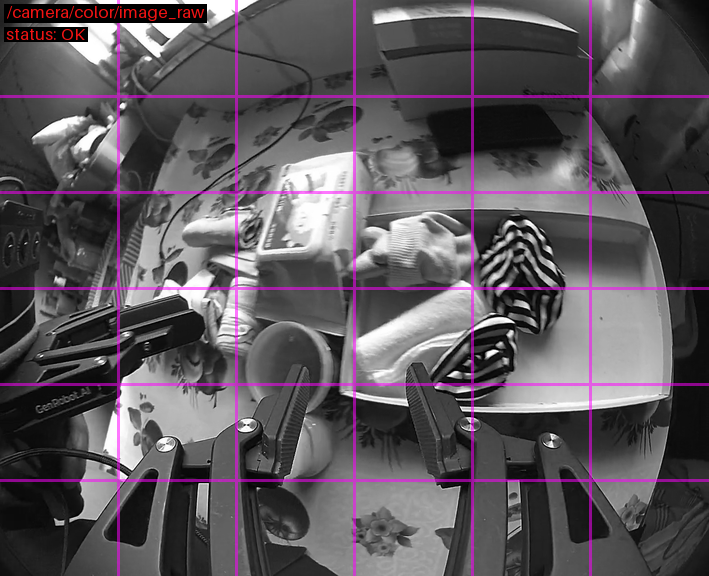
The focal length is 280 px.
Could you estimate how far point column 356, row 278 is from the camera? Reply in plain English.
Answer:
Point column 356, row 278 sits about 217 mm away.
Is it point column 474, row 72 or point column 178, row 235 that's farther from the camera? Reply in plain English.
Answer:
Point column 178, row 235 is further.
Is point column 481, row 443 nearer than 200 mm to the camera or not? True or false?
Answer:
true
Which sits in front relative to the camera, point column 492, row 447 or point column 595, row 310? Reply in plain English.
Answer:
It looks like point column 492, row 447 is nearer.
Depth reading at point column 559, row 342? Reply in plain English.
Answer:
The depth is 178 mm.
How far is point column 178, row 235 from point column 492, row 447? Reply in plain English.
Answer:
Best guess: 508 mm.
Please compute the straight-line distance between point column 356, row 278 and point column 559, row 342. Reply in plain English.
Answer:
My estimate is 175 mm.
